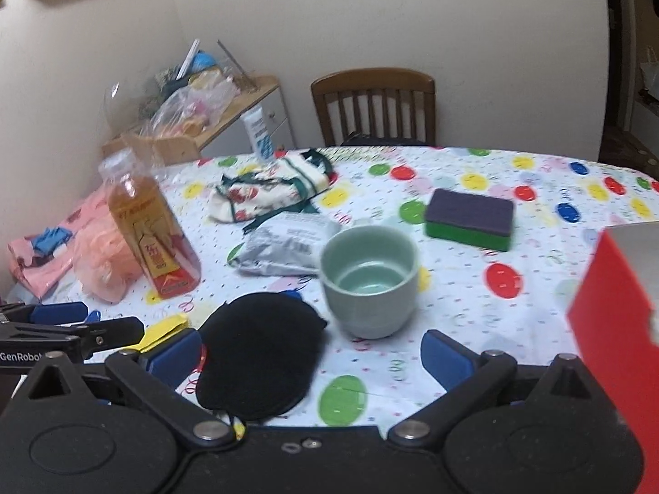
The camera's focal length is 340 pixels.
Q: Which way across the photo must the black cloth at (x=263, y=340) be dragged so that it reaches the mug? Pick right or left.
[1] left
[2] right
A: [2] right
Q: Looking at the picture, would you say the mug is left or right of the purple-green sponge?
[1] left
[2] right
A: [1] left
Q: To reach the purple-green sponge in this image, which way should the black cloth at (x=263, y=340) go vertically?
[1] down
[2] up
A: [2] up
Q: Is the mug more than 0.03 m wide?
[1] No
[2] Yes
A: [2] Yes
